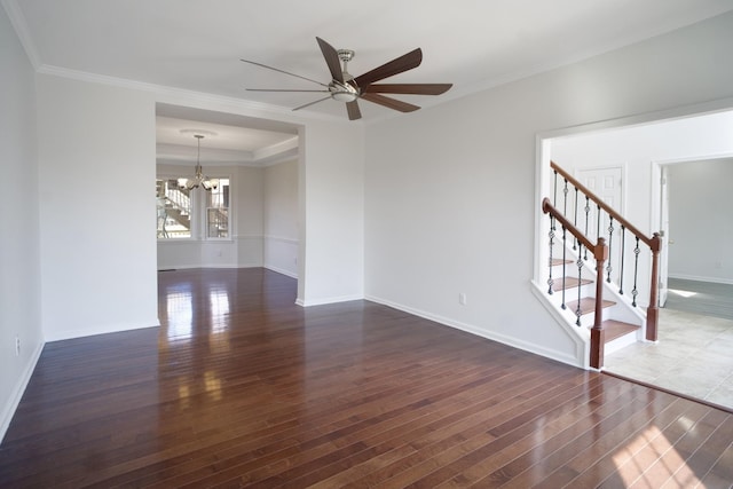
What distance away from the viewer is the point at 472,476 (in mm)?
2074

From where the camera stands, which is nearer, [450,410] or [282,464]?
[282,464]

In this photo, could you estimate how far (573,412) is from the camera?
2.76m

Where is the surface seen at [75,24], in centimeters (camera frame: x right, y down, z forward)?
(-230, -173, 317)

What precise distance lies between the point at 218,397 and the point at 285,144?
20.4ft

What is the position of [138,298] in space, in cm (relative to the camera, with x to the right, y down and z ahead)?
(-266, 63, 469)

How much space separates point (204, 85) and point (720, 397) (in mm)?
5623

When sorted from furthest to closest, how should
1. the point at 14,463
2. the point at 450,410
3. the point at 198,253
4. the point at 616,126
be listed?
the point at 198,253, the point at 616,126, the point at 450,410, the point at 14,463

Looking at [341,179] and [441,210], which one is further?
[341,179]

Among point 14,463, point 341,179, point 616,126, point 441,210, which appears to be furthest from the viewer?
point 341,179

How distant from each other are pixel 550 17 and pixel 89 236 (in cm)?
484

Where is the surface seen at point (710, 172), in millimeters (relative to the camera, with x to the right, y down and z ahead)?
(6837, -1433, 8000)

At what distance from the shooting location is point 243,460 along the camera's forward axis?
2.19 meters

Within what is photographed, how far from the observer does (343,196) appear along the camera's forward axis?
6.24 meters

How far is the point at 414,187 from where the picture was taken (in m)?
5.46

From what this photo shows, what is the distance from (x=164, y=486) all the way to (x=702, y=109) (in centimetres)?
418

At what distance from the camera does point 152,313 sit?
4.80 metres

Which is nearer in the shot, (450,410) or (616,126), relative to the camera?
(450,410)

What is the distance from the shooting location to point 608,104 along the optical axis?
345cm

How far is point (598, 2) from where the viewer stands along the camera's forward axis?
2.78 meters

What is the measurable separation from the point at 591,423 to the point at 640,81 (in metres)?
2.67

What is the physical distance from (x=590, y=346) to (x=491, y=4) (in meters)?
2.90

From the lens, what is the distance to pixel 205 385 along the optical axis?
10.4ft
